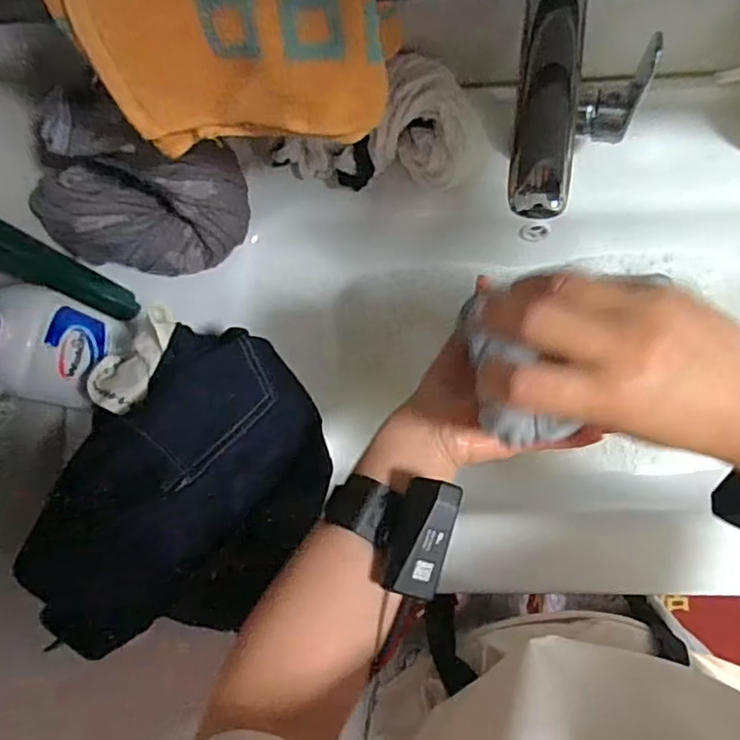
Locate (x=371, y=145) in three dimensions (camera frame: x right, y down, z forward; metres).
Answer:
(0.009, -0.195, 0.550)

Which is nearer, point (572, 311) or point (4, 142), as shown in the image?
point (572, 311)

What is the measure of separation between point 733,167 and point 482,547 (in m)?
0.44

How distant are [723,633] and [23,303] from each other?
4.176 feet

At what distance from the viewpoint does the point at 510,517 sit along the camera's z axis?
0.60m

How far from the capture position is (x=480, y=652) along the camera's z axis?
0.42 metres

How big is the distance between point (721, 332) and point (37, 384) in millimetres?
480

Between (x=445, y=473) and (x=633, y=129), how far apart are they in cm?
38.8

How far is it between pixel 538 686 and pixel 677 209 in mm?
475

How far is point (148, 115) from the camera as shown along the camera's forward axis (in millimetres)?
403

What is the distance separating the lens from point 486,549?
59.7 centimetres

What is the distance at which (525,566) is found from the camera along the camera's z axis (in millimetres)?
579

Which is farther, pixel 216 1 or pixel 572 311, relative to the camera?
pixel 216 1

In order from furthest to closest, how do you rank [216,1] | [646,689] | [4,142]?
[4,142] → [216,1] → [646,689]

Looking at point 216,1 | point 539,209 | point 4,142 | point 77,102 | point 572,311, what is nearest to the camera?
point 572,311

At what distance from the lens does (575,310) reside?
0.812ft

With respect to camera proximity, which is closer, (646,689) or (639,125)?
(646,689)

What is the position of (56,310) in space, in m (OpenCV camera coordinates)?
(-0.235, -0.043, 0.512)

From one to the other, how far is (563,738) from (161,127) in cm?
41.8

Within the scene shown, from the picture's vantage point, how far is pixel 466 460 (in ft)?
1.31

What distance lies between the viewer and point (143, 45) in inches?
15.10

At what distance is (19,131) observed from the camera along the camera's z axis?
1.868 feet

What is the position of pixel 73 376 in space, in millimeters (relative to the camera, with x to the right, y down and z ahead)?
(-234, 9, 532)
